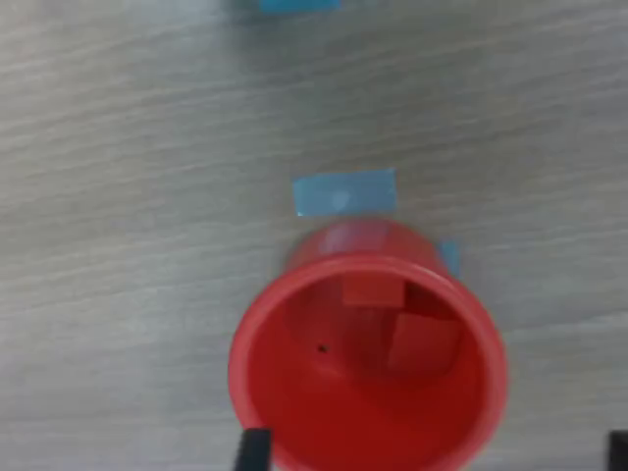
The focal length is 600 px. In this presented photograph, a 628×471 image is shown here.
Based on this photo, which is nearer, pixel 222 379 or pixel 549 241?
pixel 549 241

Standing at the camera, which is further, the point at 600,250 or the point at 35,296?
the point at 35,296

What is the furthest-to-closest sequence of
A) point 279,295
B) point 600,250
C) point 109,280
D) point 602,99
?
point 109,280
point 600,250
point 602,99
point 279,295

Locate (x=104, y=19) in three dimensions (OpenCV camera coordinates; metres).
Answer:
(-0.083, -0.087, 0.241)

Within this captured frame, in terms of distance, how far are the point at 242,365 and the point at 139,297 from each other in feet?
0.316

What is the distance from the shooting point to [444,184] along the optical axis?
25.4 cm

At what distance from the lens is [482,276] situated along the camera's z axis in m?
0.266

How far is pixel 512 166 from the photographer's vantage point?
24.9 cm

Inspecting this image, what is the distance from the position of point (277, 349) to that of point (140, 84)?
123mm

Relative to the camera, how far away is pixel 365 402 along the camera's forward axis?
26.6 centimetres

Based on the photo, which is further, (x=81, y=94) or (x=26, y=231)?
(x=26, y=231)

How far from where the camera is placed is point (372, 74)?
0.790ft

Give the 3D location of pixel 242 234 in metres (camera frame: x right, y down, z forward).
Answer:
(-0.031, -0.001, 0.268)

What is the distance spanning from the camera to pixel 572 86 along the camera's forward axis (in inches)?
9.32

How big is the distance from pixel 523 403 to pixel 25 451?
0.838 ft

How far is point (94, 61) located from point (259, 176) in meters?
0.081

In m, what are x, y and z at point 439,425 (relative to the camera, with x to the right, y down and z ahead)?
(0.048, 0.071, 0.229)

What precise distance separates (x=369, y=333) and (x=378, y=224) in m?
0.054

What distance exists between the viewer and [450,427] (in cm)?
22.3

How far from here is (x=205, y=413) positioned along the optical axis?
0.302m

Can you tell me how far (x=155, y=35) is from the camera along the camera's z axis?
242 millimetres

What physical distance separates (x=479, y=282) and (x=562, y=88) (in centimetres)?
8.7

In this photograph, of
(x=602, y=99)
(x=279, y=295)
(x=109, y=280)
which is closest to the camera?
(x=279, y=295)
